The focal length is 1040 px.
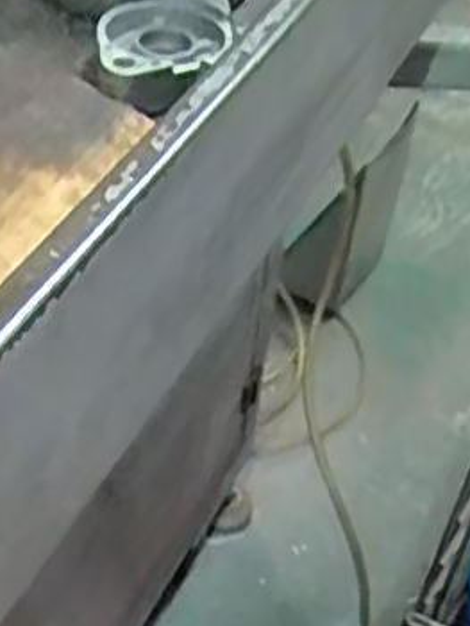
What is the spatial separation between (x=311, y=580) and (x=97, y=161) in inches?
36.46

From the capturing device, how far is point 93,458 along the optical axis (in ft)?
1.51

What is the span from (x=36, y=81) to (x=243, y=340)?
553 millimetres

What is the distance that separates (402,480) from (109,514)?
67.5 cm

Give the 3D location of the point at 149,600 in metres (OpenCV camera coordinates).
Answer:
(-0.086, 0.287, 1.014)

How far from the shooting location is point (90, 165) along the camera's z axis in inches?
17.37

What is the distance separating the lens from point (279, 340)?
1575 mm

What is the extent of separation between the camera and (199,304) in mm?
548

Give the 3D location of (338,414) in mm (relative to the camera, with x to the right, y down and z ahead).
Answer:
(147, 144, 1471)

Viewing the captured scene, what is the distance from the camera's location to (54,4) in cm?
56.8

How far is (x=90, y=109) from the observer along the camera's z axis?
0.47 meters

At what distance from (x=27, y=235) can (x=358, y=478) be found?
1.04m

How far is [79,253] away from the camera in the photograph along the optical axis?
37.8cm

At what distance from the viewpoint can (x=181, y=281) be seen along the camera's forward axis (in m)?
0.51

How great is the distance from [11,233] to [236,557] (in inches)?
37.68

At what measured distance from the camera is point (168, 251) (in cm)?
46.8

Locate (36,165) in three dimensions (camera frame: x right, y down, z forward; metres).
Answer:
(-0.082, -0.060, 0.436)

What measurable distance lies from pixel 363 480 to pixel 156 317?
0.95 metres
